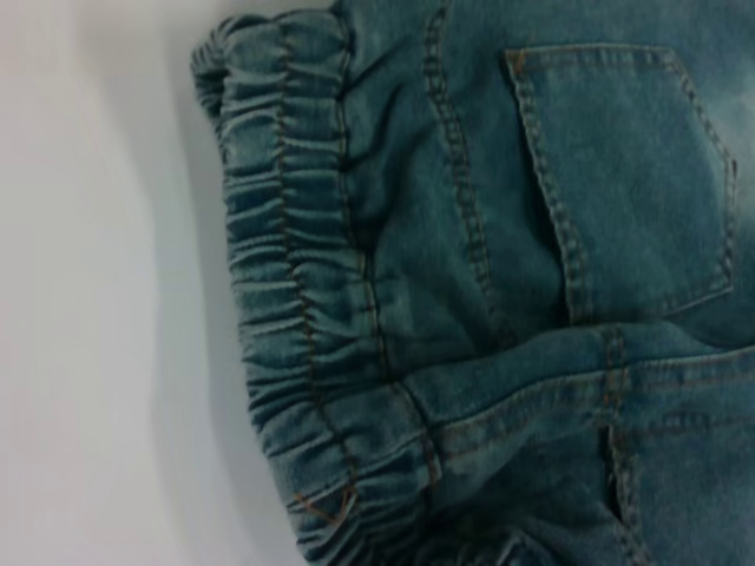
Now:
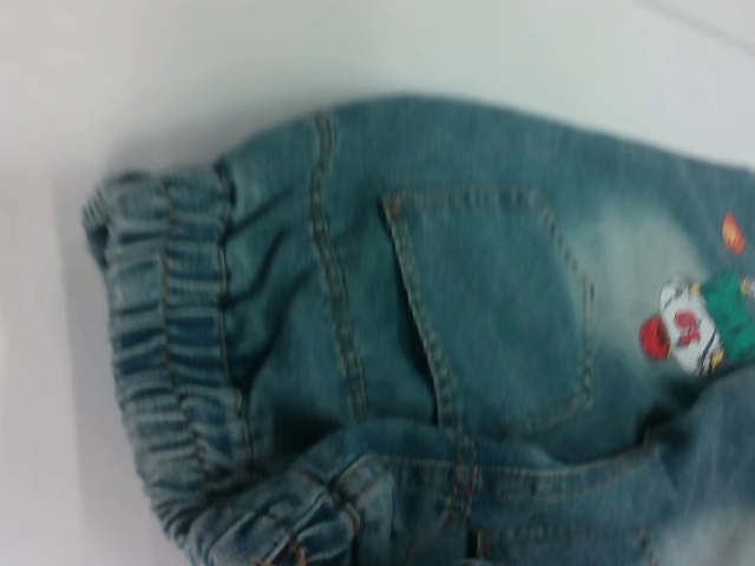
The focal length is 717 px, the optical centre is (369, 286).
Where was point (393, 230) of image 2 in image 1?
[517, 89]
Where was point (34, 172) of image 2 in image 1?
[144, 19]
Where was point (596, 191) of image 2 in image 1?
[739, 55]
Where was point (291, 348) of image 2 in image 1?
[413, 209]
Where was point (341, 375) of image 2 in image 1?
[463, 240]
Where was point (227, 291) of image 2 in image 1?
[346, 151]
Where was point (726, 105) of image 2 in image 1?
out of view
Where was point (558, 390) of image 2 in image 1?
[696, 271]
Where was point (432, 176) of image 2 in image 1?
[559, 31]
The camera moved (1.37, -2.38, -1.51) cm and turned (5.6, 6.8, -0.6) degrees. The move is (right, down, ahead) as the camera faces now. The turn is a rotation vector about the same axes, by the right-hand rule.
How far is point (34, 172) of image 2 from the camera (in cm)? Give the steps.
Match in image 1: (144, 19)
Lens distortion: small
Corrected for the turn = (144, 19) rotated by (-5.6, -6.8, 0.6) degrees = (58, 84)
Disparity in y = 84 - 172 = -88 px
Pixels from centre = 84 - 286 = -202 px
Depth = (focal length * move down - pixels from centre * move ahead) / disparity = (717 * (-2.38) - (-202) * (-1.51)) / (-88) = (-1706.46 - 305.02) / (-88) = -2011.48 / (-88) = 22.9 cm
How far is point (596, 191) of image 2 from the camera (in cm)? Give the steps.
Match in image 1: (739, 55)
Lens distortion: small
Corrected for the turn = (739, 55) rotated by (-5.6, -6.8, 0.6) degrees = (631, 143)
Disparity in y = 143 - 191 = -48 px
Pixels from centre = 143 - 286 = -143 px
Depth = (focal length * move down - pixels from centre * move ahead) / disparity = (717 * (-2.38) - (-143) * (-1.51)) / (-48) = (-1706.46 - 215.93) / (-48) = -1922.39 / (-48) = 40.0 cm
